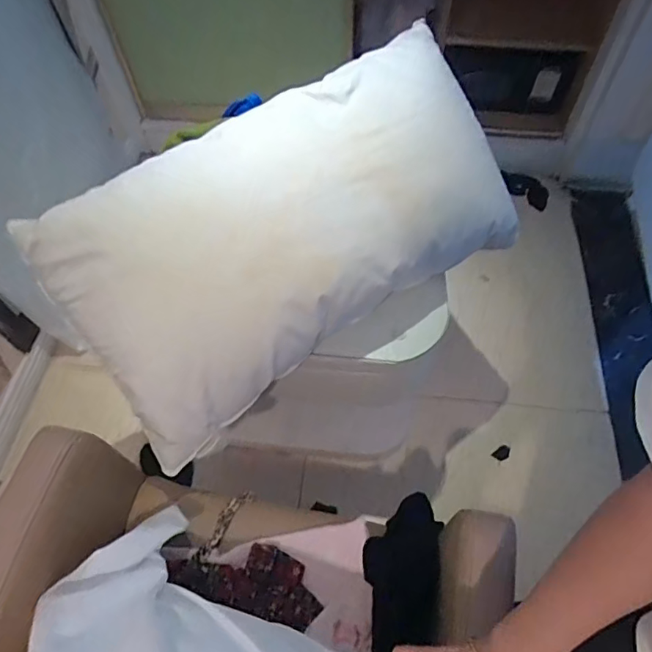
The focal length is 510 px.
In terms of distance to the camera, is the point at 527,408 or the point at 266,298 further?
the point at 527,408

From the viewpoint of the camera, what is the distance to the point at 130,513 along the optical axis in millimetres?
803

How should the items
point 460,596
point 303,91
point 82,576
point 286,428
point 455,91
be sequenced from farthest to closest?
point 286,428 → point 455,91 → point 303,91 → point 82,576 → point 460,596

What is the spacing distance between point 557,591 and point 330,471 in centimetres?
93.4

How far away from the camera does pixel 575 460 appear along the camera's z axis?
1.289 meters

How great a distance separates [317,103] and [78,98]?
3.364 ft

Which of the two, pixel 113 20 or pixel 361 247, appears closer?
pixel 361 247

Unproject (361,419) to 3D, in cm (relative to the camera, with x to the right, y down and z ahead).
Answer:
(9.0, 23.3, 127.3)

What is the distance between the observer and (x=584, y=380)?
140.7 cm

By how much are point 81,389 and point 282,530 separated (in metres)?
0.948

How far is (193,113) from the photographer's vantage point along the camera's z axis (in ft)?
5.094

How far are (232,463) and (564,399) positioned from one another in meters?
0.904

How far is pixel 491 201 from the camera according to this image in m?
0.808

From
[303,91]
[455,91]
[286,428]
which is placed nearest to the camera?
[303,91]

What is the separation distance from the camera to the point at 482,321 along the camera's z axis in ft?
4.611

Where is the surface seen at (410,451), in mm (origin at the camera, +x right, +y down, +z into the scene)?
(211, 313, 1267)

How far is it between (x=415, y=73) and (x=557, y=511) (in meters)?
1.091

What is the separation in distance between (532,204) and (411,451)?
0.879m

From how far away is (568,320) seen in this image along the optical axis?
147.1 centimetres

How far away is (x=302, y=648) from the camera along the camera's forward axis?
501mm

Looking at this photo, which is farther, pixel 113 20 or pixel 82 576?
pixel 113 20

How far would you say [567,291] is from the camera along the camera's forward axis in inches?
59.95

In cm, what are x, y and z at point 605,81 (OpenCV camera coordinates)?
(85.9, -75.0, 156.6)
